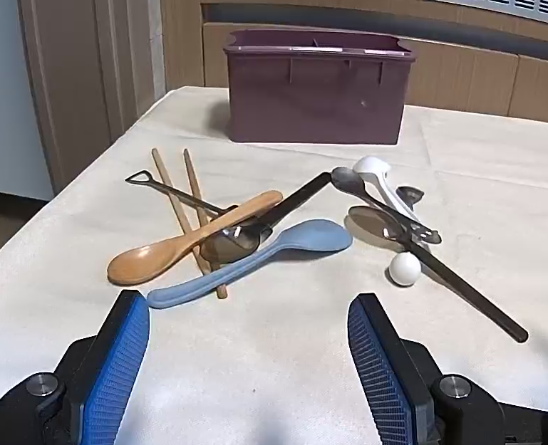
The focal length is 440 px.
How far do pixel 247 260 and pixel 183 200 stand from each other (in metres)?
0.10

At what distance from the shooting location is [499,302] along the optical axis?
0.874 feet

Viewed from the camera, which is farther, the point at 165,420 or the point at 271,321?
the point at 271,321

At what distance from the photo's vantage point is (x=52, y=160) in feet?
1.88

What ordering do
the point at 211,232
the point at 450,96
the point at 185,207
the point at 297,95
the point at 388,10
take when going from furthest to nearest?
the point at 450,96 > the point at 388,10 > the point at 297,95 > the point at 185,207 > the point at 211,232

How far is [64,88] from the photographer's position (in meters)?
0.50

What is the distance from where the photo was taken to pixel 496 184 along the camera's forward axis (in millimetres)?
392

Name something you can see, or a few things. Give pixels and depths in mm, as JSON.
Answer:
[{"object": "small grey metal spoon", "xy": [348, 178], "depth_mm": 384}, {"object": "wooden spoon", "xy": [173, 253], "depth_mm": 291}, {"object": "purple bin", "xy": [316, 93], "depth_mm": 415}, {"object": "table", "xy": [515, 157], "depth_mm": 439}, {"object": "dark metal spoon", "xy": [234, 244], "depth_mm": 300}, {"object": "slim metal handle", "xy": [173, 192], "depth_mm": 357}]

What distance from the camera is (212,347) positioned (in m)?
0.24

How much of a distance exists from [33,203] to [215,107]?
3.057ft

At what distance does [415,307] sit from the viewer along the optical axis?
265 millimetres

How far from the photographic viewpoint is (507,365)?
0.737 ft

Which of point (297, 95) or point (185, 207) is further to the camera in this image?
point (297, 95)

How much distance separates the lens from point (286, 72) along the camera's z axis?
40.0cm

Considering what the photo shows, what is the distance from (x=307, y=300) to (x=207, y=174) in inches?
6.77

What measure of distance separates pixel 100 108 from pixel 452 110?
46.2 cm

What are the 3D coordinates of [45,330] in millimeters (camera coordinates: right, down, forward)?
(-133, 67, 229)

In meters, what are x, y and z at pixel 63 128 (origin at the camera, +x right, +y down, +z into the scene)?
(-0.286, -0.124, 0.538)
